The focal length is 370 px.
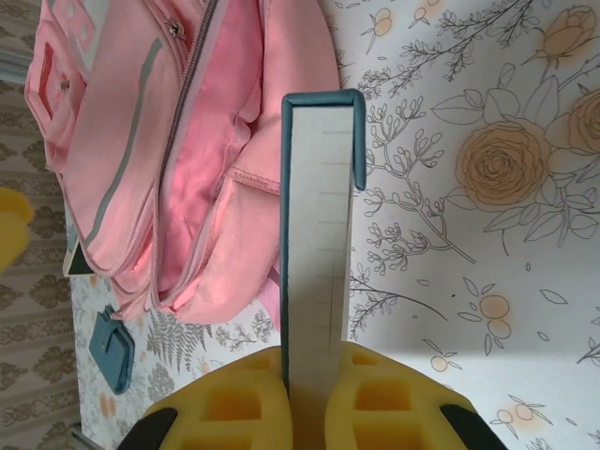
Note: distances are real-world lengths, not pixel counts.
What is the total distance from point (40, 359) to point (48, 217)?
280 mm

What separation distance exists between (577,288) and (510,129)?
7.2 centimetres

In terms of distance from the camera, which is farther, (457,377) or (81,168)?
(81,168)

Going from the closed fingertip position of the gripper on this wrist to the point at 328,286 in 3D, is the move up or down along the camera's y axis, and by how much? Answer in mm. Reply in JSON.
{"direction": "up", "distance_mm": 25}

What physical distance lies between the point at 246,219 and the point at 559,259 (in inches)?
6.06

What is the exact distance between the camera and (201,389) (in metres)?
0.07

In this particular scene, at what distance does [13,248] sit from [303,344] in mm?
152

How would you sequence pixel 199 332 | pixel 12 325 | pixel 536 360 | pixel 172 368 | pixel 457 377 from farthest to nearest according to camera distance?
pixel 12 325 → pixel 172 368 → pixel 199 332 → pixel 457 377 → pixel 536 360

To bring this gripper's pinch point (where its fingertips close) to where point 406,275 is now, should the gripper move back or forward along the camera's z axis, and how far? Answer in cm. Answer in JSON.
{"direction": "forward", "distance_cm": 10.6}

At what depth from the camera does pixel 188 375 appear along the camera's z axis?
370mm

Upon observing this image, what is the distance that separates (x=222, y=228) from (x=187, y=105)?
0.07 metres

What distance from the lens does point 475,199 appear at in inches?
6.79

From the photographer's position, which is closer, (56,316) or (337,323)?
(337,323)

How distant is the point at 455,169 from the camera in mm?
179

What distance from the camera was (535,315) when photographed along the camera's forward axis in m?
0.16

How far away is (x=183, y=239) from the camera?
0.768 ft

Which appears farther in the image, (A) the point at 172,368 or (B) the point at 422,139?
(A) the point at 172,368

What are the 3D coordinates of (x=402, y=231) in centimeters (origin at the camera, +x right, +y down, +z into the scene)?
(5.4, 0.3, 20.0)

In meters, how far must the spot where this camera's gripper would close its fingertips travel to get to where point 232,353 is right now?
0.24

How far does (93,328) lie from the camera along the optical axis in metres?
0.59

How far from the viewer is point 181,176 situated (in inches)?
8.47

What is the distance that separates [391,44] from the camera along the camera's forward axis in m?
0.20

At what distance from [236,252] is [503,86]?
163 mm

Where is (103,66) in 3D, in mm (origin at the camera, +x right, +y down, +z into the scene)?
(-158, -126, 287)

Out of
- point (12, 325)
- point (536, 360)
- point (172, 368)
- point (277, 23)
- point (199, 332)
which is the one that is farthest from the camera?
point (12, 325)

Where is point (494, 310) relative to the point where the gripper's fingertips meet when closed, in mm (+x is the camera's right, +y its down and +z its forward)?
(87, 4, 74)

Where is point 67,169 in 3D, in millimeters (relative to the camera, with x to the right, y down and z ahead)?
(-217, -51, 334)
